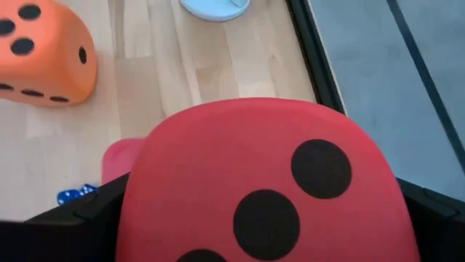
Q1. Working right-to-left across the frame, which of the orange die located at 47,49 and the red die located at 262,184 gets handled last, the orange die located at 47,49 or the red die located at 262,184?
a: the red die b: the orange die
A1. b

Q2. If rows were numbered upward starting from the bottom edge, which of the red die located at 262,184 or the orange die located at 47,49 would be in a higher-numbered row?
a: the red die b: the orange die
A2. b

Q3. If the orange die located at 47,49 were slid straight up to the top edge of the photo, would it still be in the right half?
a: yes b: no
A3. b

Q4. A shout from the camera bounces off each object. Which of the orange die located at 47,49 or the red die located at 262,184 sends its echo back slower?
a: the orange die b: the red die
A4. a

